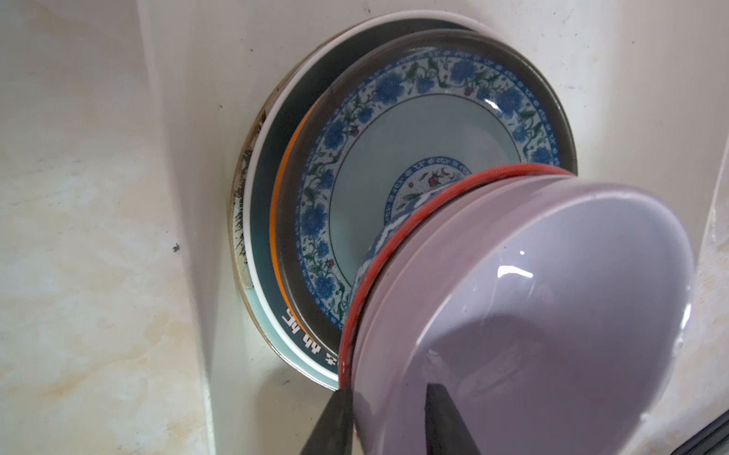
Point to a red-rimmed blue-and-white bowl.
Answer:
[382, 247]

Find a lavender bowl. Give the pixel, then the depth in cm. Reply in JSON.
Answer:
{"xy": [564, 349], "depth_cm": 12.8}

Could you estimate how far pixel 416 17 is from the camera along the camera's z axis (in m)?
0.136

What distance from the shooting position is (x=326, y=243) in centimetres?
14.3

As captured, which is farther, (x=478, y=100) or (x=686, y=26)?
(x=686, y=26)

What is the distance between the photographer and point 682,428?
1.176ft

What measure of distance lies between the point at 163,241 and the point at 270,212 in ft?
0.212

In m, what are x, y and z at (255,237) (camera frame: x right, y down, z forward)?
(-0.045, 0.004, 0.135)

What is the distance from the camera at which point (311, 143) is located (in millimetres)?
132

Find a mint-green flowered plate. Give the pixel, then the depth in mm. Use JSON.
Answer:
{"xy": [418, 156], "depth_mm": 147}

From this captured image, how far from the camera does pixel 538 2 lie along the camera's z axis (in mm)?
183

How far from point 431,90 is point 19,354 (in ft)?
0.720

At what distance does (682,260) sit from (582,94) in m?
0.154

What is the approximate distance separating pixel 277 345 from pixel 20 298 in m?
0.115

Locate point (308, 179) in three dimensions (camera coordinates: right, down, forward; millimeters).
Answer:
(-23, -19, 135)

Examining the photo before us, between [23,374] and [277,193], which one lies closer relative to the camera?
[277,193]

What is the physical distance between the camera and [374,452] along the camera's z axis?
78mm

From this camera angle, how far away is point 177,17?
142mm

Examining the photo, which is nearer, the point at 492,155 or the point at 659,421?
the point at 492,155

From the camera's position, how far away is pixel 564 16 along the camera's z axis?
0.190 m
